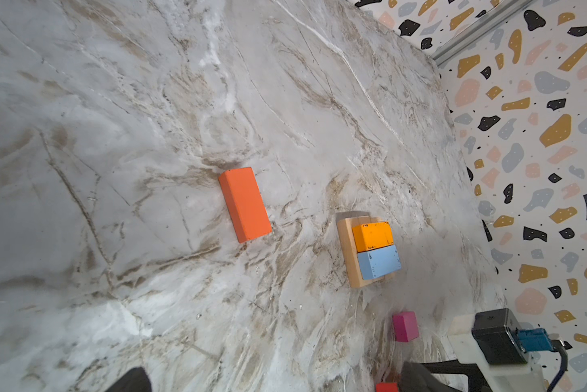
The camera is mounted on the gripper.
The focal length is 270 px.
I want to know how far the magenta cube at x=405, y=327 is from the camera. Report lengths in meters.

0.341

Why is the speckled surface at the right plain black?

It isn't; it's white with multicoloured flecks.

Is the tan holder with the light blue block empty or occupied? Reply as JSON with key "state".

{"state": "occupied"}

Measured only along the gripper's pointing direction, how far away from the fingertips is the orange block at x=372, y=234 in meters?

0.218

Along the tool's pointing axis, how far past the tip is the blue block at x=378, y=262 in meters?

0.200

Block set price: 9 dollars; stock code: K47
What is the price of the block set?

The block set costs 9 dollars.

Would the gripper have to move left or right to meet the magenta cube at x=405, y=327?

right

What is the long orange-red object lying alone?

A rectangular block

